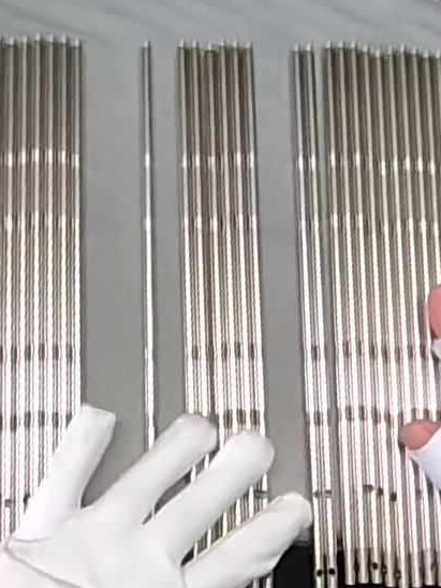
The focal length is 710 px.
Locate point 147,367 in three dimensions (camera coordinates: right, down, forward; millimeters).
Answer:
(-33, 34, 324)

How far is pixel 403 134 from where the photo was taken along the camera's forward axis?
36.0cm

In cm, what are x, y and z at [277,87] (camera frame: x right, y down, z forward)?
(2.7, -9.5, 36.5)

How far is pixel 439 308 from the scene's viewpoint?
0.32 metres

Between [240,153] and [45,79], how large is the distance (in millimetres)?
97

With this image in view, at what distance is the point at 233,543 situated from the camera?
0.931 feet

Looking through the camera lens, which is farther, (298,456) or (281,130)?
(281,130)

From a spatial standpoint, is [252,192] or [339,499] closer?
[339,499]

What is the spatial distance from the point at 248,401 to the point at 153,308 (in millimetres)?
61

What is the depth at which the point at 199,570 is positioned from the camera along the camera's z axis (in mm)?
276

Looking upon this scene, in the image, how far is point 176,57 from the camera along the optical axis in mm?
366

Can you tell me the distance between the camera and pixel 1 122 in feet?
1.15

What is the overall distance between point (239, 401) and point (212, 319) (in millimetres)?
40

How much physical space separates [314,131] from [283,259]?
0.06m

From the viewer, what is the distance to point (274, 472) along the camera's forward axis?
0.31 meters

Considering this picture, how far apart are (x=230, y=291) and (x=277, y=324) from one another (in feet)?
0.09

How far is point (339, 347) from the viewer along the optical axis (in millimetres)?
330

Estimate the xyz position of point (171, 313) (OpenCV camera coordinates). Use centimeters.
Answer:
(-2.3, 1.0, 33.1)

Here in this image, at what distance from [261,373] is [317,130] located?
12.0cm

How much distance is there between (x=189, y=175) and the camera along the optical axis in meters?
0.35
